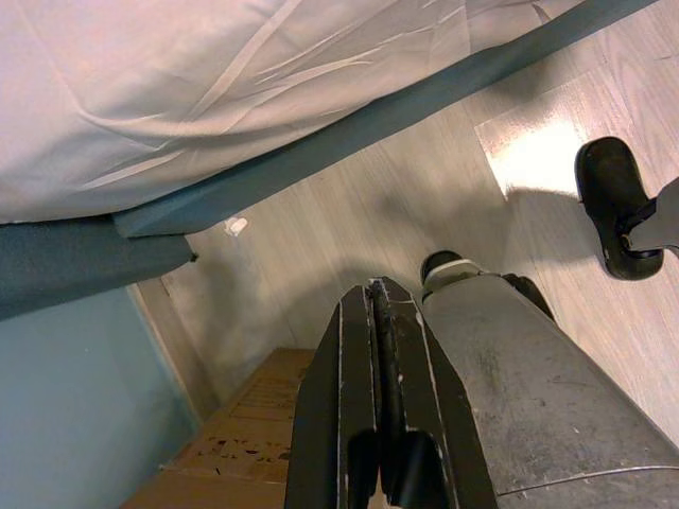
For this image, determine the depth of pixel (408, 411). 6.6 centimeters
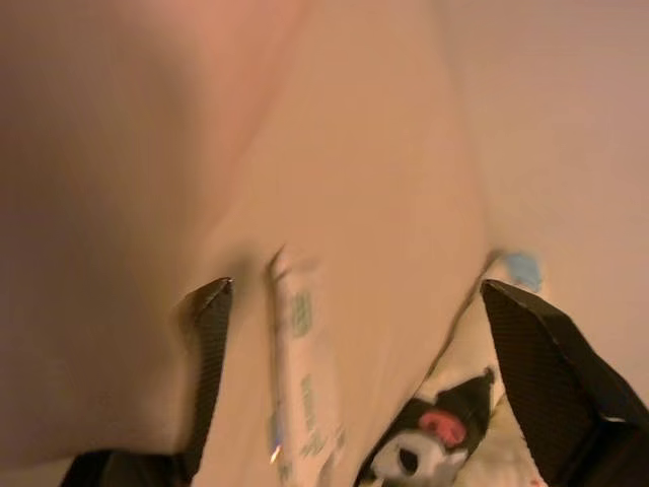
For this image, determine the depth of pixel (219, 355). 9.9 centimeters
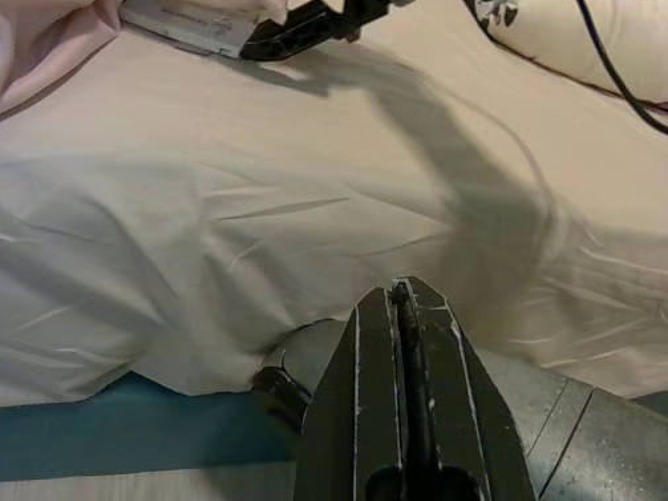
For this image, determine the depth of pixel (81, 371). 39.9 centimeters
